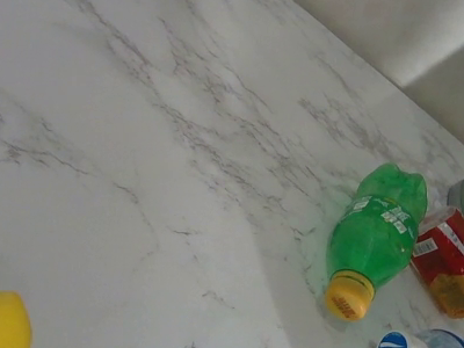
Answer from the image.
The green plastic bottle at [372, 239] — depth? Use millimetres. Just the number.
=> 331
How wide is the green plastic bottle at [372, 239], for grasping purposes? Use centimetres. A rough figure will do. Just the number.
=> 6
